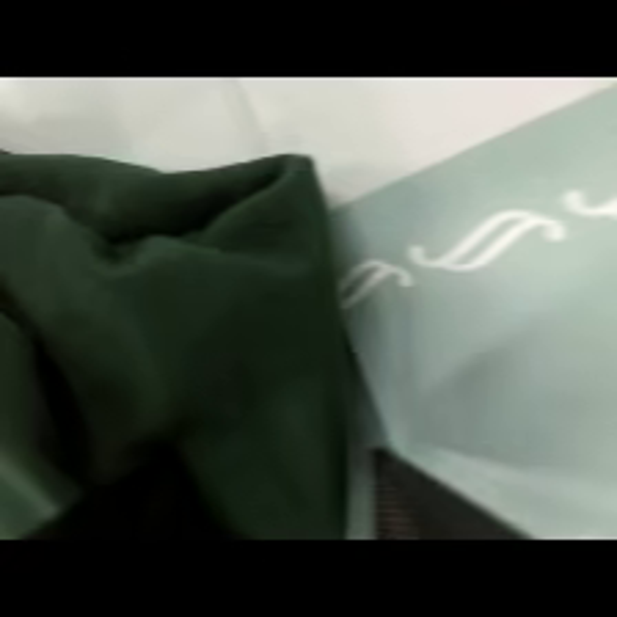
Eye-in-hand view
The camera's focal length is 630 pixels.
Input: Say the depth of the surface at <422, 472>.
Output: Approximately 17.1 centimeters.
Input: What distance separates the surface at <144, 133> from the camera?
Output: 18.6 centimeters from the camera.
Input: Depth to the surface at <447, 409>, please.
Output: 15.5 centimeters or so.
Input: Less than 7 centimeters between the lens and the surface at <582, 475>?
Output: No.
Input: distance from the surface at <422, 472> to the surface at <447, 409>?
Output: About 2.5 centimeters, straight-line.
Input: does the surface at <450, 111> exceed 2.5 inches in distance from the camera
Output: Yes.
